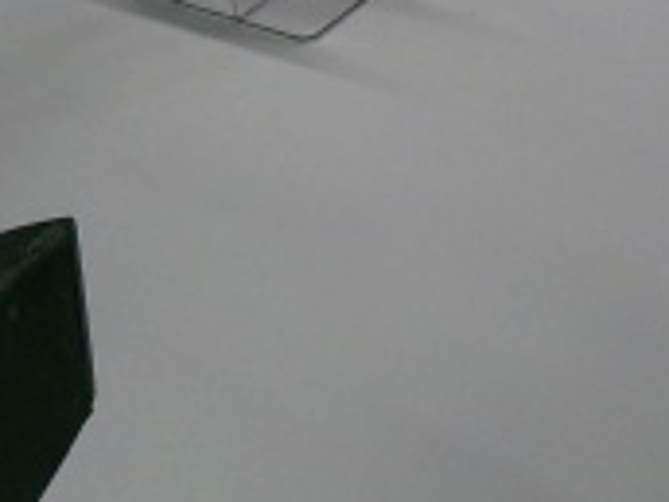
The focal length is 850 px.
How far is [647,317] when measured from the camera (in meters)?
0.237

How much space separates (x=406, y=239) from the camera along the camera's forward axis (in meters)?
0.273

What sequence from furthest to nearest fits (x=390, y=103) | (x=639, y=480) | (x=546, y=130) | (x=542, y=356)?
(x=390, y=103) → (x=546, y=130) → (x=542, y=356) → (x=639, y=480)

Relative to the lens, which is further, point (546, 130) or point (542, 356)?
point (546, 130)

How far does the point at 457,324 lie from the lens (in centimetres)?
24.5

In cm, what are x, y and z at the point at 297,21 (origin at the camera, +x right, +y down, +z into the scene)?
(-1.5, -10.0, 36.3)

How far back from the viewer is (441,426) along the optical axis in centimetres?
22.3

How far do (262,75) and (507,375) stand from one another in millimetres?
179

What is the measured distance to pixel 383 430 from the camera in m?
0.225

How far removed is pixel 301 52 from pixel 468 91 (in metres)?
0.079

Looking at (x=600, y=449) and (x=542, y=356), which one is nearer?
(x=600, y=449)

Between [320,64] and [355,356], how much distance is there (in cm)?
15.4

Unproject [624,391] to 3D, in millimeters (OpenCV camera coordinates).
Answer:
(77, 37, 222)

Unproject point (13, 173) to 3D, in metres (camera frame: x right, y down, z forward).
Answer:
(-0.121, -0.030, 0.329)

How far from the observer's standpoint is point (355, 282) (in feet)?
0.864

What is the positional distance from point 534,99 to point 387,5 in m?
0.099

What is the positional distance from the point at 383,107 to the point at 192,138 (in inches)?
2.93

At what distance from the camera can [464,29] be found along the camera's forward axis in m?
0.356

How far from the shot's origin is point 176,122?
33.8 cm

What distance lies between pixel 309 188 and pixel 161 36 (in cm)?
13.8

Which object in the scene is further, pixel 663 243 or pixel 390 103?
pixel 390 103

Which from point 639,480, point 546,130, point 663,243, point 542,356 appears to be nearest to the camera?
point 639,480

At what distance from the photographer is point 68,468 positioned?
0.231m
